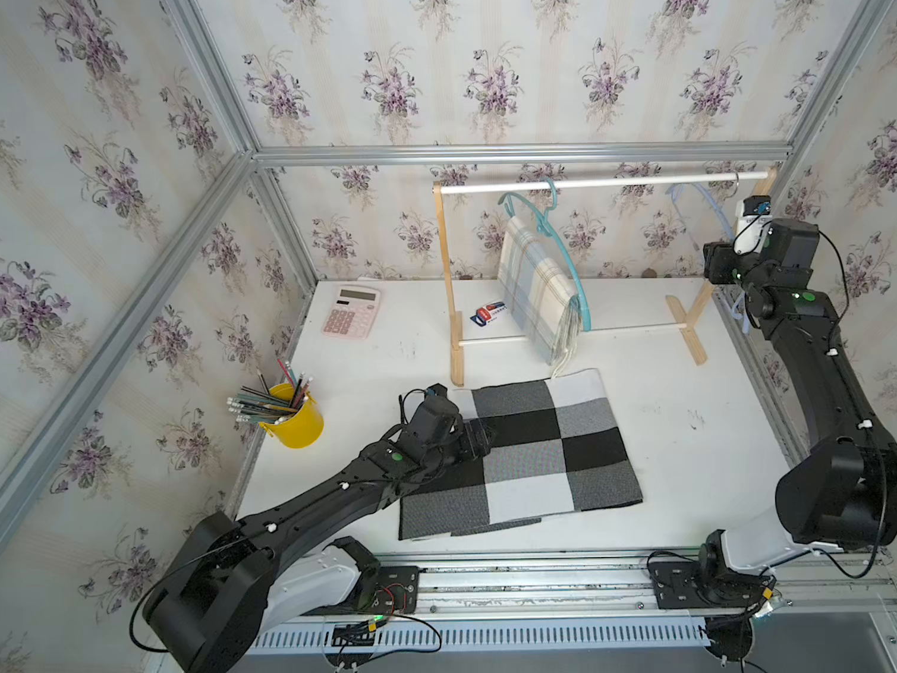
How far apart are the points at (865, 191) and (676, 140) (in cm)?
37.0
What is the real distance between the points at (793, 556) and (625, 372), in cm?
52.0
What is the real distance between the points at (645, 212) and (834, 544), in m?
0.83
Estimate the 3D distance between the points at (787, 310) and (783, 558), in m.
0.32
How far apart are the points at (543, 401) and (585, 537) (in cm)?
28.5
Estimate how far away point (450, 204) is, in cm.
110.5
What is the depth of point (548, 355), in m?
0.95
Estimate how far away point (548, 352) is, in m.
0.94
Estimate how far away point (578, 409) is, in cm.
97.4
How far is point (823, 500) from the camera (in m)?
0.44
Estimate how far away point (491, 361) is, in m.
1.06
